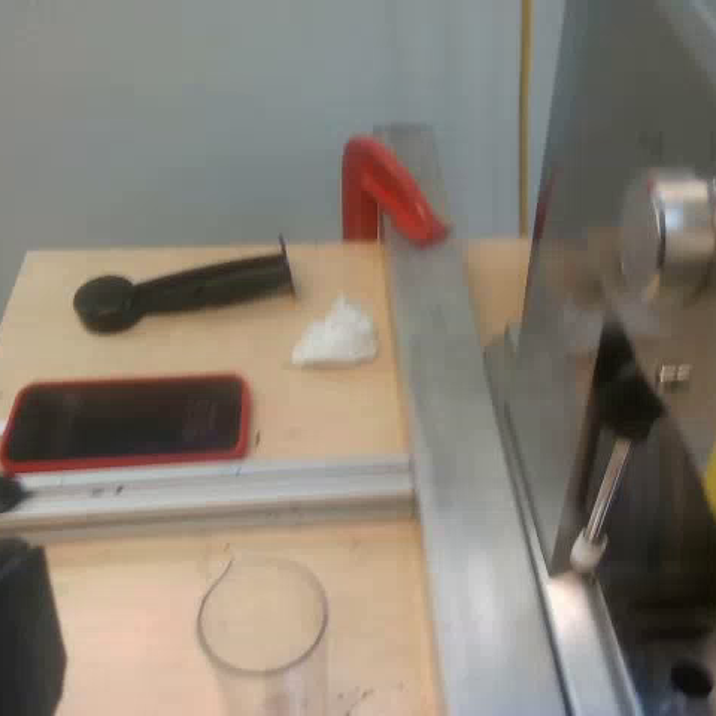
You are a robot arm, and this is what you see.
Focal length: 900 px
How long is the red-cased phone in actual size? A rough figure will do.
roughly 0.15 m
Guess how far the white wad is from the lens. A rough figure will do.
roughly 0.59 m
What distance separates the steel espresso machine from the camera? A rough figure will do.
roughly 0.26 m
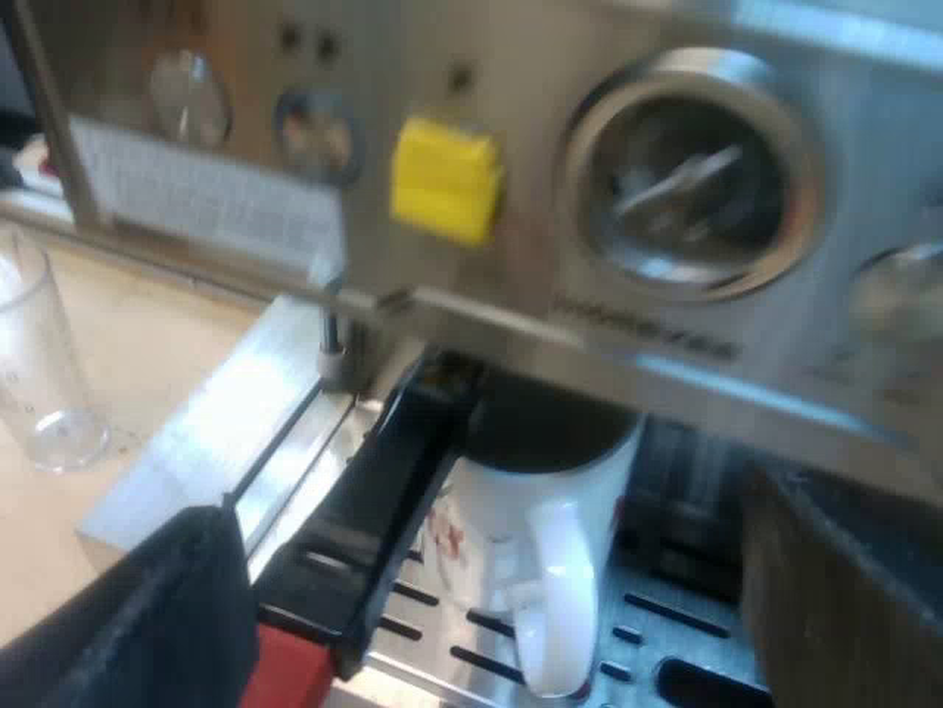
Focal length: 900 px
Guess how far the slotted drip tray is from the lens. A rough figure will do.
roughly 0.34 m
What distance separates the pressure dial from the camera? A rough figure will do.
roughly 0.15 m
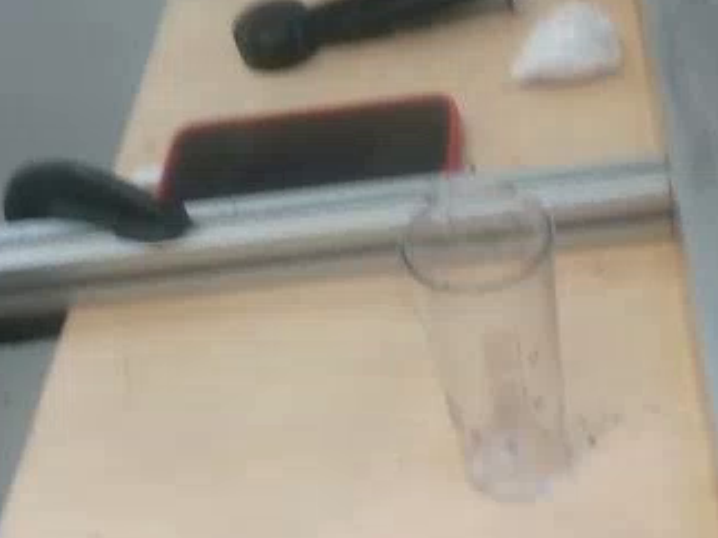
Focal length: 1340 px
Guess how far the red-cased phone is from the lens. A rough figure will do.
roughly 0.66 m
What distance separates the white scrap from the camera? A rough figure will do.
roughly 0.68 m
